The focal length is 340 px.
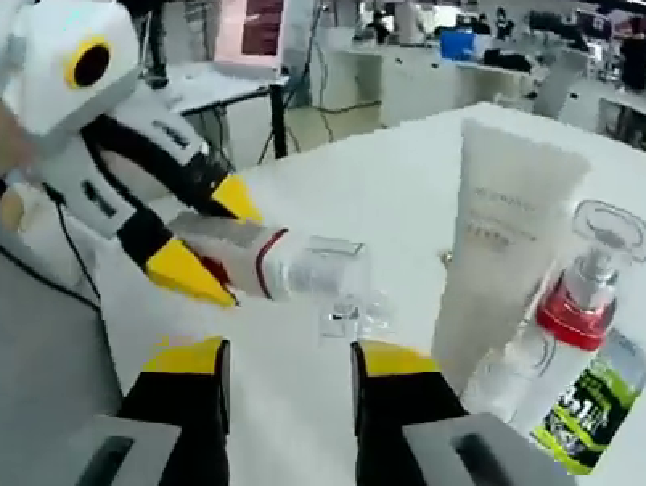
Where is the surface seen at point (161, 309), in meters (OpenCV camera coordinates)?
(-0.156, 0.070, 0.305)

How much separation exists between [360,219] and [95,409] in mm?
361

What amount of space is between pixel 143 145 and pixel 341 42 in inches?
143.67

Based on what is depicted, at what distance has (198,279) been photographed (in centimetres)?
16.1

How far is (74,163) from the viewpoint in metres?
0.139

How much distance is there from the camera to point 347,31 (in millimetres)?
3134

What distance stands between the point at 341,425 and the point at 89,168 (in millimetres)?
222

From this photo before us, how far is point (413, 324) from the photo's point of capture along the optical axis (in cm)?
28.5

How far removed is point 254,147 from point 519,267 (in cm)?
213.0

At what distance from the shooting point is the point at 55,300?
24.8 cm

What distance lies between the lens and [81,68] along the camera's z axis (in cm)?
11.3

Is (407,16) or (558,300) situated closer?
(558,300)

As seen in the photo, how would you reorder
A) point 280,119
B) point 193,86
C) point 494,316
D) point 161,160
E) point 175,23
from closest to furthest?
point 494,316, point 161,160, point 193,86, point 280,119, point 175,23

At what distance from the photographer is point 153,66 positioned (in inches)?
47.85

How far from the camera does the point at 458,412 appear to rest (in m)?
0.072

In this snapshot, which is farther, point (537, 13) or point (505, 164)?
point (537, 13)

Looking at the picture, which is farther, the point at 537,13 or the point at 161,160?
the point at 537,13

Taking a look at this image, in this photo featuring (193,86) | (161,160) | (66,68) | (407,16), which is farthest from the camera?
(407,16)

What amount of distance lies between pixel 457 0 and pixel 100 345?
5945mm

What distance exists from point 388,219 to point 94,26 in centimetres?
37.7

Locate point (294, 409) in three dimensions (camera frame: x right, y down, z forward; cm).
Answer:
(-1.7, 12.0, 22.3)

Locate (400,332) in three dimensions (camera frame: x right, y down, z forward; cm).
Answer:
(6.6, 7.7, 27.8)

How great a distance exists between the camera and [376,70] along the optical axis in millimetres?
3485
